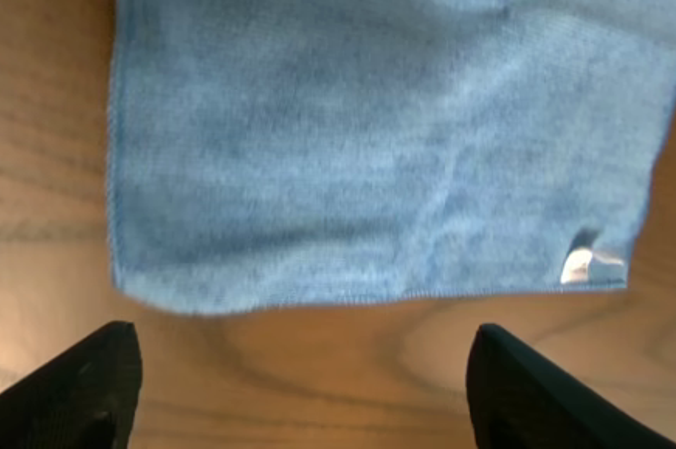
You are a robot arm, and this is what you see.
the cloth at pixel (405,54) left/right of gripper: Right
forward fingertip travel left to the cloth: 13.5 centimeters
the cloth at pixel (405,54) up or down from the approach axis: Up
